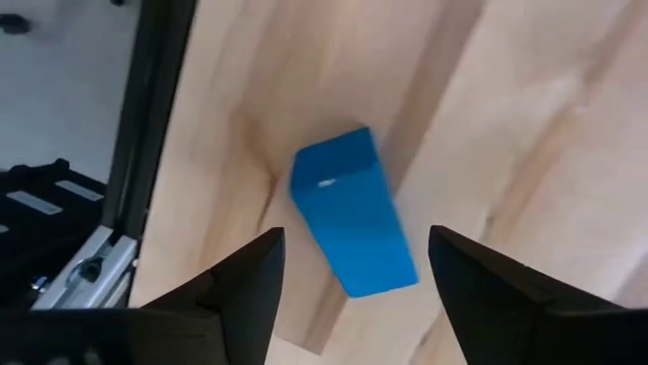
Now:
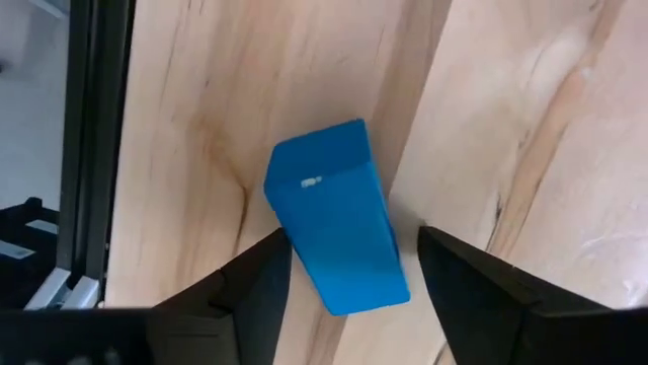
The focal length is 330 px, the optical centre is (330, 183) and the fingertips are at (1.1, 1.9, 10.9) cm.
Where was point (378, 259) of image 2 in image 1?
[388, 247]
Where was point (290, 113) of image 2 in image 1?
[318, 118]
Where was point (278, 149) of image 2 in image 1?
[302, 154]
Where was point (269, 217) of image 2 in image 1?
[291, 205]
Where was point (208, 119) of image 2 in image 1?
[248, 111]
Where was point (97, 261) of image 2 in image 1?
[137, 222]
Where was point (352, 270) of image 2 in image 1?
[364, 251]
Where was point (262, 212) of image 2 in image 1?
[285, 198]
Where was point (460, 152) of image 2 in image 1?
[464, 166]
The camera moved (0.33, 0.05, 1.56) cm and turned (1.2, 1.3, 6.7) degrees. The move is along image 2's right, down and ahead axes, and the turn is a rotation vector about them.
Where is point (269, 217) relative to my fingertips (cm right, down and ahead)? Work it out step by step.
Match in image 1: (291, 205)
Lens distortion: small
Without the rotation = (291, 205) rotated by (-1.2, -1.3, -6.7) degrees = (287, 217)
Disparity in x = 287 - 269 = 18 px
Pixels from centre = 287 - 330 = -43 px
Depth = (focal length × move right - pixels from centre × move ahead) / disparity = (330 × 0.33 - (-43) × 1.56) / 18 = (108.9 - (-67.08)) / 18 = 175.98 / 18 = 9.8 cm
Right of the camera = (x - centre x) × depth / focal length = (269 - 330) × 9.8 / 330 = -1.8 cm
Down from the camera = (y - centre y) × depth / focal length = (217 - 183) × 9.8 / 330 = 1.0 cm
Offset = (right, down, depth) - fingertips = (-1.8, 1.0, 9.8) - (1.1, 1.9, 10.9) = (-2.9, -0.9, -1.1) cm
Between the fingers? maybe
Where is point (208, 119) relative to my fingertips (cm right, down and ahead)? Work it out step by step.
Match in image 1: (248, 111)
Lens distortion: small
Without the rotation = (248, 111) rotated by (-1.2, -1.3, -6.7) degrees = (233, 128)
Disparity in x = 233 - 208 = 25 px
Pixels from centre = 233 - 330 = -97 px
Depth = (focal length × move right - pixels from centre × move ahead) / disparity = (330 × 0.33 - (-97) × 1.56) / 25 = (108.9 - (-151.32)) / 25 = 260.22 / 25 = 10.4 cm
Right of the camera = (x - centre x) × depth / focal length = (208 - 330) × 10.4 / 330 = -3.8 cm
Down from the camera = (y - centre y) × depth / focal length = (119 - 183) × 10.4 / 330 = -2.0 cm
Offset = (right, down, depth) - fingertips = (-3.8, -2.0, 10.4) - (1.1, 1.9, 10.9) = (-4.9, -3.9, -0.5) cm
Between the fingers? no
